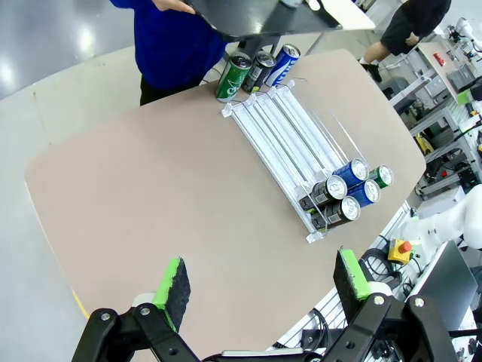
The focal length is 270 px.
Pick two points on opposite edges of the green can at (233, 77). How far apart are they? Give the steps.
Actual size ≈ 4.8 cm
Opposite edges: (223, 72), (242, 82)
Size in pixels = sqrt((242 - 223)^2 + (82 - 72)^2) = 21 px
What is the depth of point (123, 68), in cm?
160.4
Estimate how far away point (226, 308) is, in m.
0.503
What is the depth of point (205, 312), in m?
0.487
